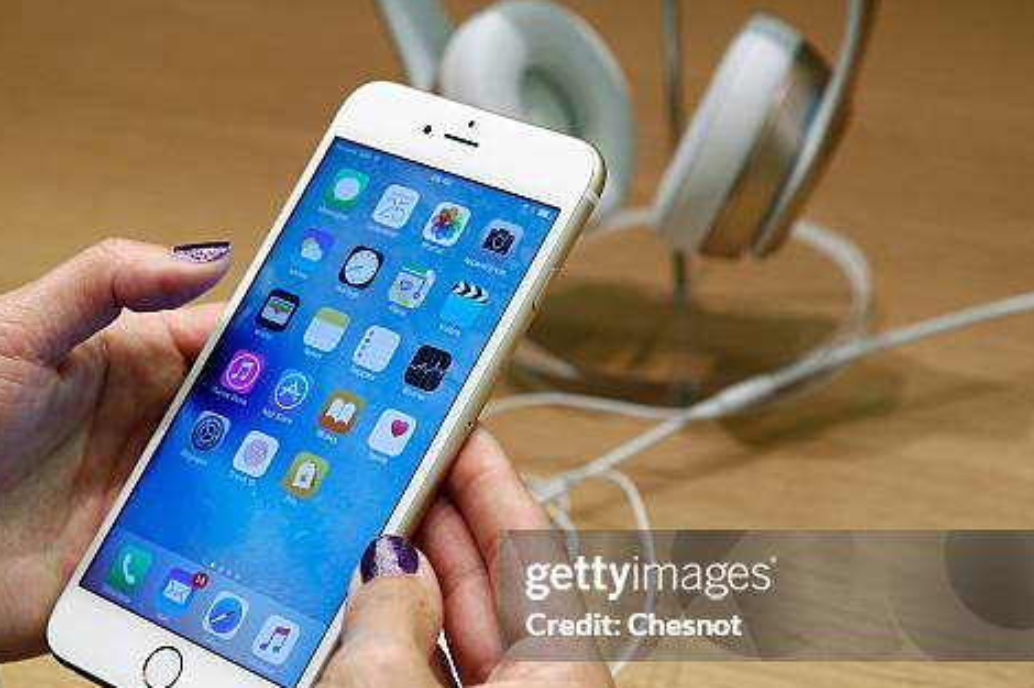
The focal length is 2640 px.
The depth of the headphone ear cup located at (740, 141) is 81 cm.
